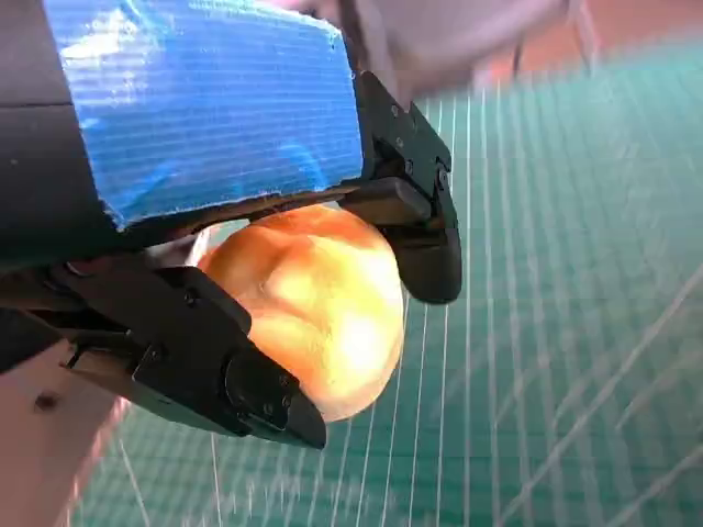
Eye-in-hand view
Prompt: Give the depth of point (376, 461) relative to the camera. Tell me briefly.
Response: Point (376, 461) lies at roughly 17.0 cm from the camera.

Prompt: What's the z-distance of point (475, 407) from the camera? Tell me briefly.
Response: Point (475, 407) has a depth from the camera of 17.0 cm.

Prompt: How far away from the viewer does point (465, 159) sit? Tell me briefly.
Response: In this image, the depth of point (465, 159) is roughly 27.4 cm.

